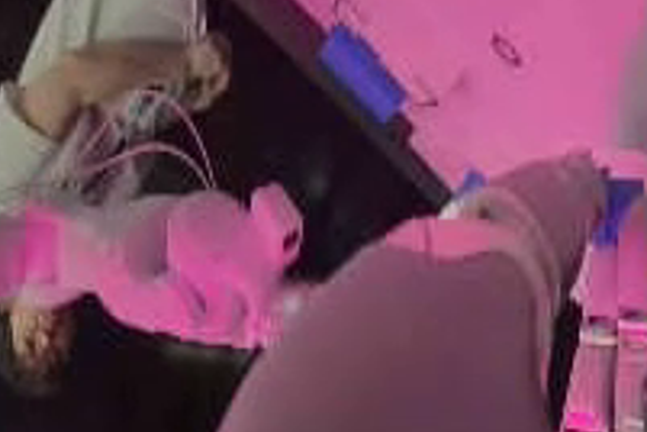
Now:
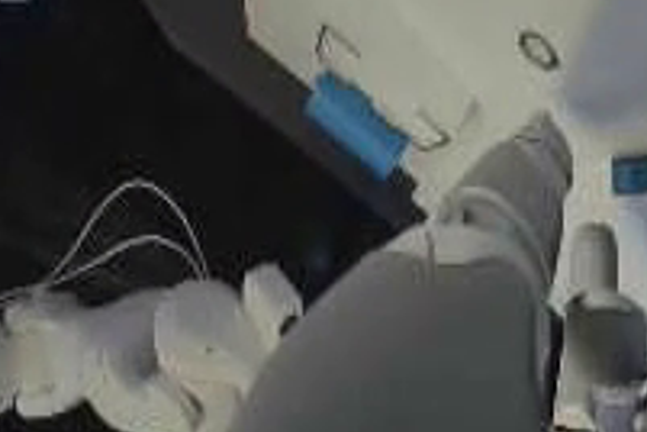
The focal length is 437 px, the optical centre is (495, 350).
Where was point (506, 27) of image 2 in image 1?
[482, 28]
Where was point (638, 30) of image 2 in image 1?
[572, 52]
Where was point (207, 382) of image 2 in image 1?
[213, 283]
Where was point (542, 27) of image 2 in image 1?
[508, 35]
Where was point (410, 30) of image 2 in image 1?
[411, 12]
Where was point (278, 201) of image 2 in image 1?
[287, 127]
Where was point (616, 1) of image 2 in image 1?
[556, 29]
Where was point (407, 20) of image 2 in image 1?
[409, 4]
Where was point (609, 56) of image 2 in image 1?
[555, 66]
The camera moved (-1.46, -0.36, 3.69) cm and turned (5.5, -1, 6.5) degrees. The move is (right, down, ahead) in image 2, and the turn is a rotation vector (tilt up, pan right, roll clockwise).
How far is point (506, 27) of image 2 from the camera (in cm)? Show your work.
Match in image 1: (482, 28)
Lens distortion: too large to triangulate
Estimated depth: about 11.1 cm
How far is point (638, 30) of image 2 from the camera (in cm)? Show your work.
Match in image 1: (572, 52)
Lens distortion: too large to triangulate
Estimated depth: about 8.4 cm
